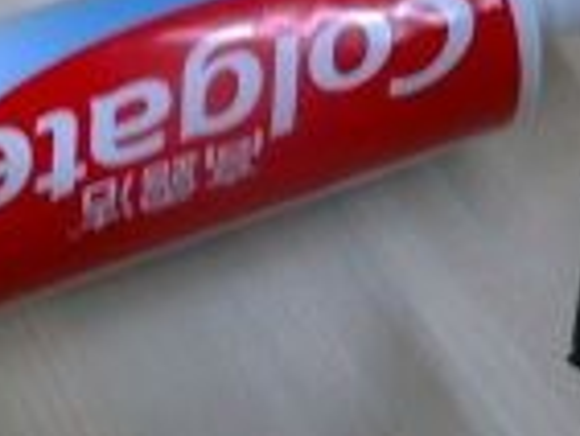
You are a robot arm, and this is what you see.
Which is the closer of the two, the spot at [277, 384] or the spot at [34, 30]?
The spot at [34, 30].
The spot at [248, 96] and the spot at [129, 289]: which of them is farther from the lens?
The spot at [129, 289].
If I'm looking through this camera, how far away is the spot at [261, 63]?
0.119 m.
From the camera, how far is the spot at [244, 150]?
0.122 m.
